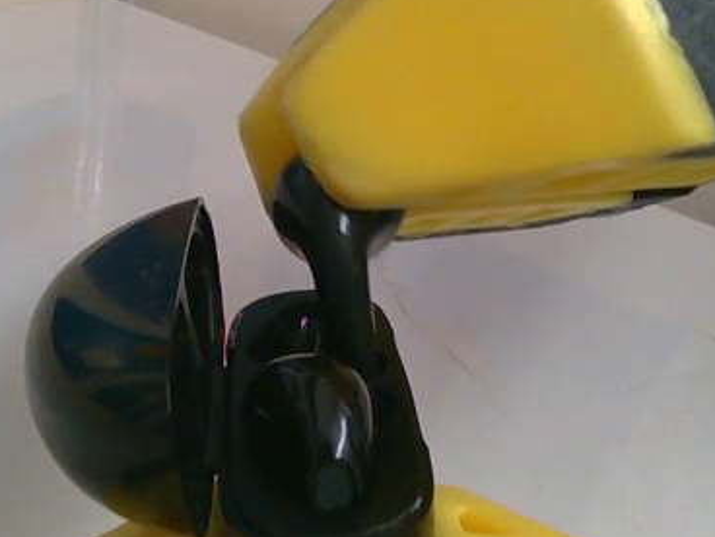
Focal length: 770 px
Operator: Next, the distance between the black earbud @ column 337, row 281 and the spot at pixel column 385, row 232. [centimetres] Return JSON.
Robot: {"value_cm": 0.8}
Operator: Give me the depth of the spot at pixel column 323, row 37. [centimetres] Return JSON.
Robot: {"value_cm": 8.0}
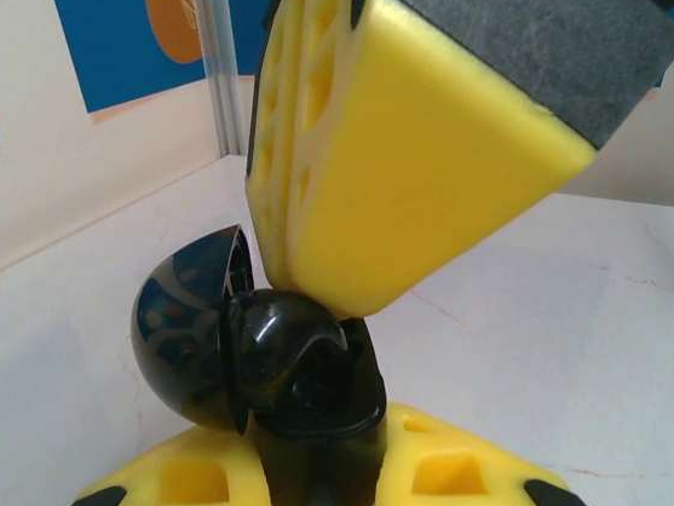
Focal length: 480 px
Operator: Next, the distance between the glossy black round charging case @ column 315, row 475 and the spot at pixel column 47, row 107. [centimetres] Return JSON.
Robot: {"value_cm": 64.7}
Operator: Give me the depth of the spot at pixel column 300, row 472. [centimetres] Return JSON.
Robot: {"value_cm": 7.0}
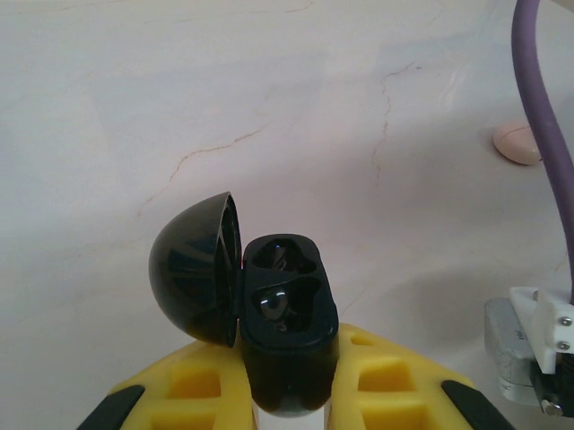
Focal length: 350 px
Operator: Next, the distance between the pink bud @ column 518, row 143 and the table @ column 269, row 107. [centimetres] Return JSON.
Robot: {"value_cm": 22.9}
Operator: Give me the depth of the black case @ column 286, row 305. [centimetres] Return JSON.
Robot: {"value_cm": 8.1}
